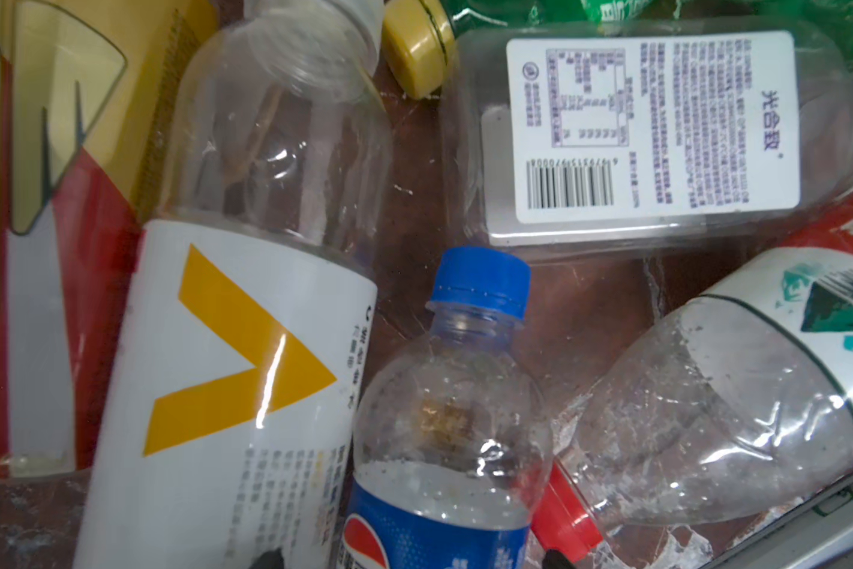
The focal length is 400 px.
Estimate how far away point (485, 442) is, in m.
0.098
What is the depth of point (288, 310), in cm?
9.3
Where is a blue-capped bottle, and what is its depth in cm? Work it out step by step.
Location: (451, 431)
Edges: (355, 468), (536, 504)
Size in the image = sqrt((536 - 355)^2 + (504 - 468)^2) = 185 px
True size ≈ 4.7 cm
Depth = focal length * true size / size in the image = 400 * 4.7 / 185 = 10.2 cm
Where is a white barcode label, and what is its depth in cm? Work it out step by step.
Location: (671, 116)
Edges: (511, 140), (799, 127)
Size in the image = sqrt((799 - 511)^2 + (140 - 127)^2) = 288 px
True size ≈ 9.2 cm
Depth = focal length * true size / size in the image = 400 * 9.2 / 288 = 12.8 cm
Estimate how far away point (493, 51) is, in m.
0.123
